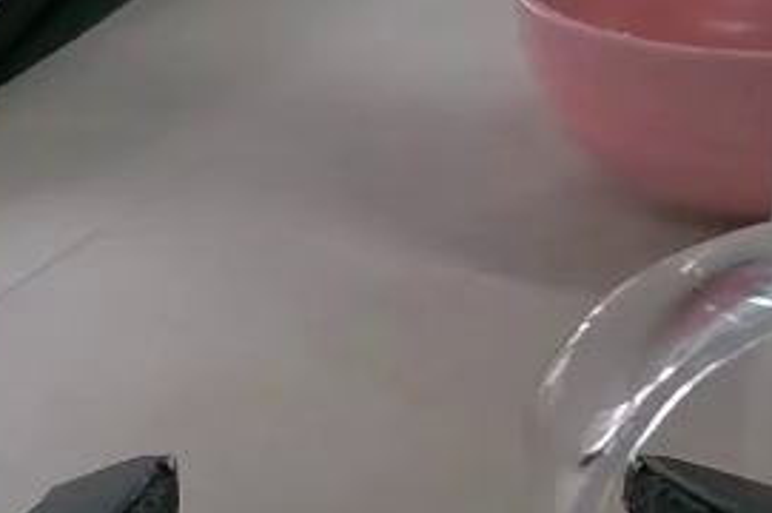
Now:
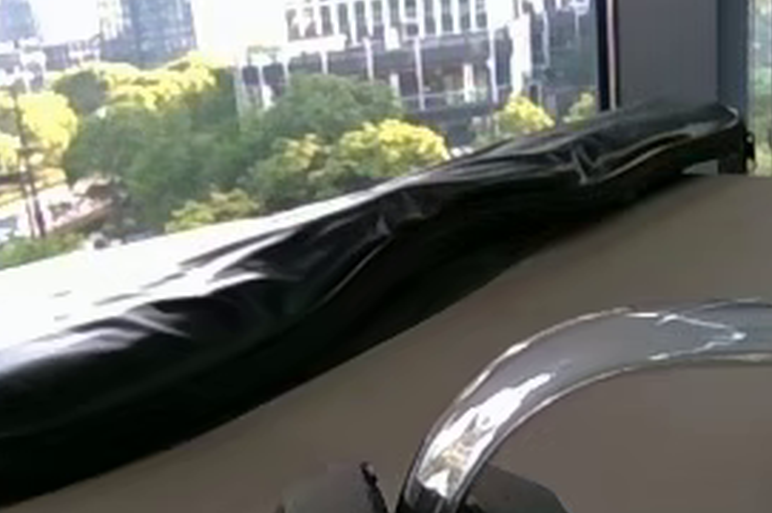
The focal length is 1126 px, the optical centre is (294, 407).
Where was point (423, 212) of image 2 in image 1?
out of view
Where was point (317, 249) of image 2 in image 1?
out of view
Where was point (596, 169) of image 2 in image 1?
out of view
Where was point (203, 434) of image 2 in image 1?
out of view
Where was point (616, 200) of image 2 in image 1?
out of view
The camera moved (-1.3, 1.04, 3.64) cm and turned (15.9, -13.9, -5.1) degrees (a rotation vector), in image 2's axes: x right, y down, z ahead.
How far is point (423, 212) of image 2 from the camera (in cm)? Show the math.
In image 1: out of view, so can't triangulate
Estimated depth ~ 42.8 cm
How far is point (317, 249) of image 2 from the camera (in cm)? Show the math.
In image 1: out of view, so can't triangulate
Estimated depth ~ 39.1 cm
